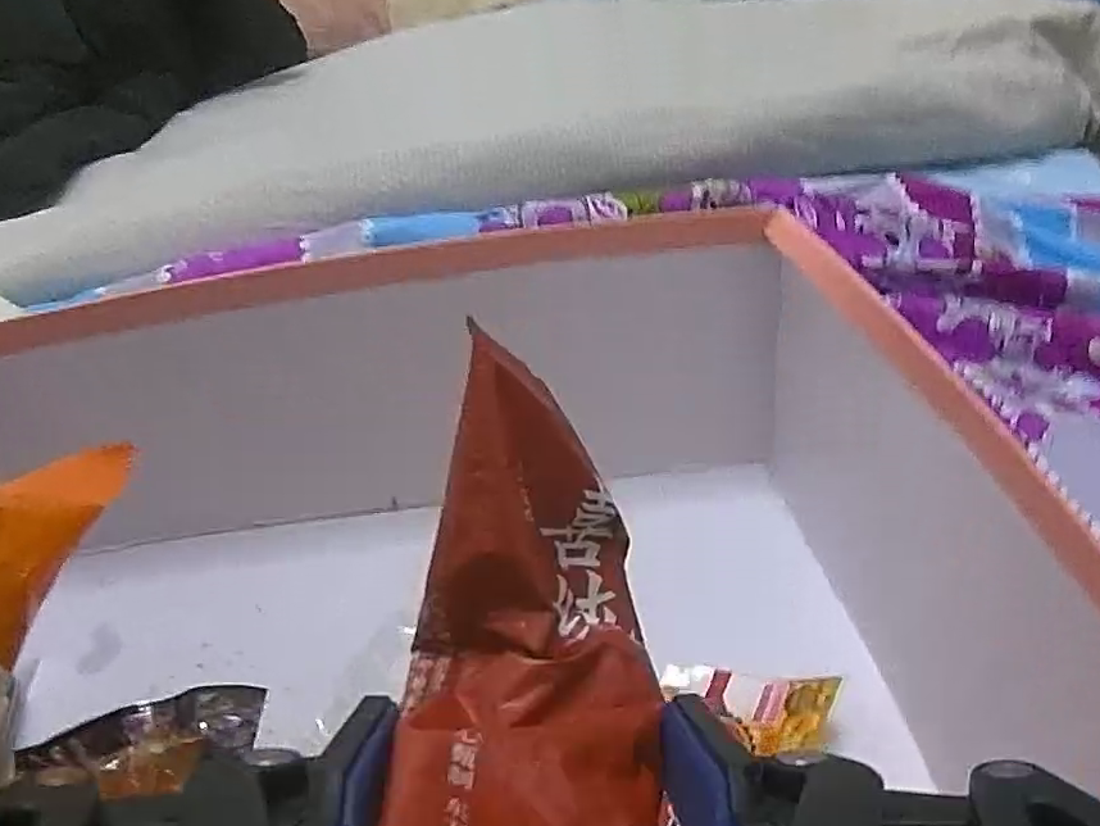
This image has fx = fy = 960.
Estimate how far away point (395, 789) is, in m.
0.12
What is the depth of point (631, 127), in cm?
60.1
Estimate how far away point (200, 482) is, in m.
0.38
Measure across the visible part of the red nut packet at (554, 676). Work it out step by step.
Actual size: about 3.7 cm
Endpoints: (416, 647), (662, 700)
Size in the image = sqrt((662 - 416)^2 + (700 - 647)^2) = 252 px
